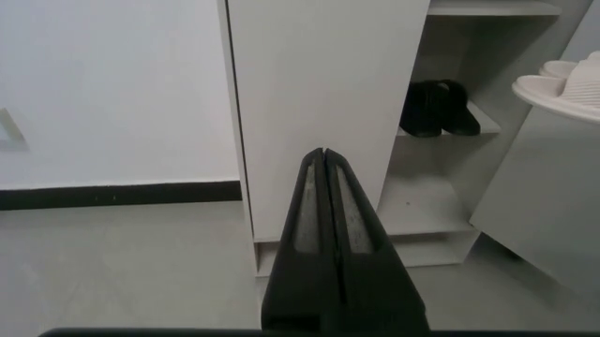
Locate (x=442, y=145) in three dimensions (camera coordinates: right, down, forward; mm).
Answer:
(391, -75, 836)

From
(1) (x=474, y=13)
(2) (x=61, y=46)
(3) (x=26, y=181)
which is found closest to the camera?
(1) (x=474, y=13)

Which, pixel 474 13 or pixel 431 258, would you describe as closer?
pixel 474 13

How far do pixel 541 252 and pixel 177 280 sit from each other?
0.786 m

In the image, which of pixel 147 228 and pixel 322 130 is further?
pixel 147 228

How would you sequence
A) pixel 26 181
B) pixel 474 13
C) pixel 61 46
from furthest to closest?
pixel 26 181 > pixel 61 46 > pixel 474 13

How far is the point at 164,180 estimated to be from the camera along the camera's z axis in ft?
2.865

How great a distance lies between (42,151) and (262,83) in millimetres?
723

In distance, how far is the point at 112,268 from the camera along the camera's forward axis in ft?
2.481

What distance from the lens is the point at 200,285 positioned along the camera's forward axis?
72.5 centimetres

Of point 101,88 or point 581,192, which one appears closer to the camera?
point 581,192

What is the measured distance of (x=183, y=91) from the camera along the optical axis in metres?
0.721

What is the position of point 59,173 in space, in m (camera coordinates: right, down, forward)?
(-0.657, 0.002, 0.832)

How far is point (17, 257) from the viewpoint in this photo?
77.2cm

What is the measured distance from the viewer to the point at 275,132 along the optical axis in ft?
1.519

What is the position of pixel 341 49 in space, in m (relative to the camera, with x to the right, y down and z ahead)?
(0.056, -0.162, 0.399)

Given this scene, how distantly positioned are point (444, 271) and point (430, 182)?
230mm

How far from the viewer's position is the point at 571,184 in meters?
0.513

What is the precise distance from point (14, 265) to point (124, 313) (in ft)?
1.112

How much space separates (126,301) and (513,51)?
0.966m

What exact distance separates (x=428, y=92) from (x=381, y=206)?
27.9 centimetres

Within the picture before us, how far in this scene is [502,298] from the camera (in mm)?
727

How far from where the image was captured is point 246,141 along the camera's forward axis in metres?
0.465
